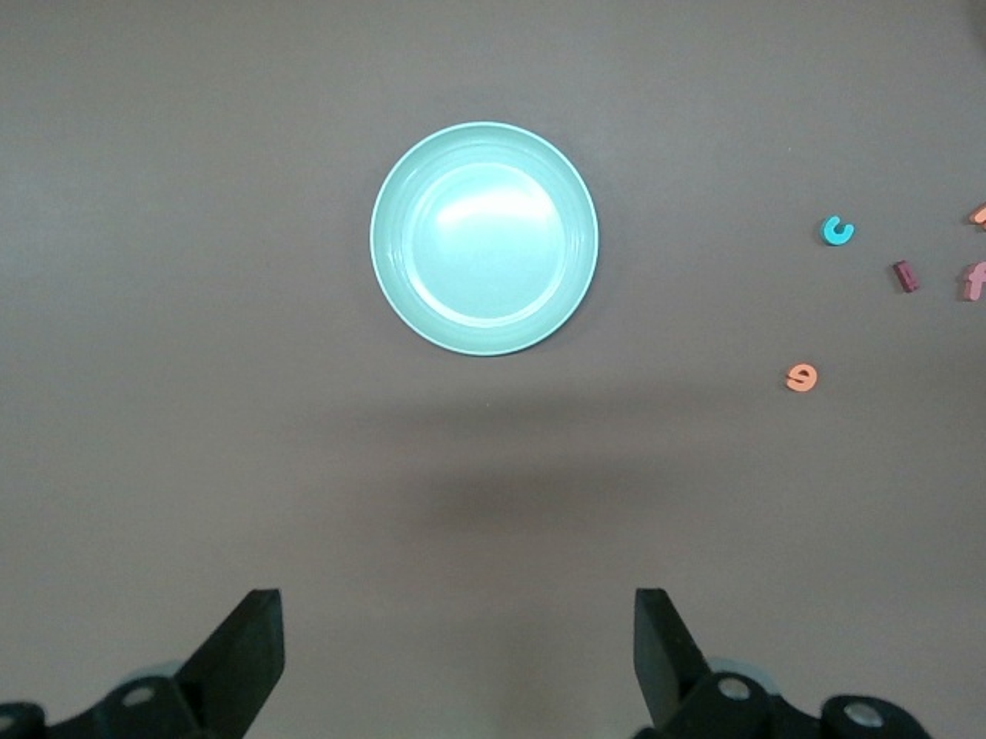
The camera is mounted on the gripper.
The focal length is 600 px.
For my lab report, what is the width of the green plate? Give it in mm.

198 millimeters

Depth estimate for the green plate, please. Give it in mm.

534 millimeters

